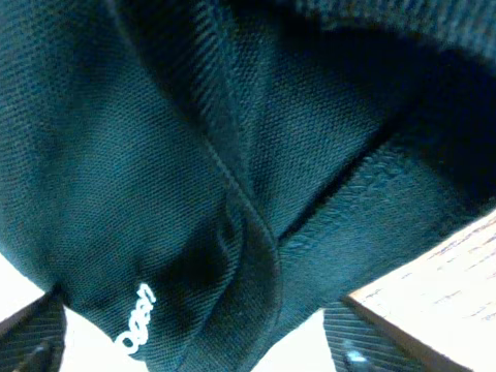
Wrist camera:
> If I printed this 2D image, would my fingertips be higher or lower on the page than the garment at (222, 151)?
lower
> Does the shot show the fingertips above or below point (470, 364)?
above
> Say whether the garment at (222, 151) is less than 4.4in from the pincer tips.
yes
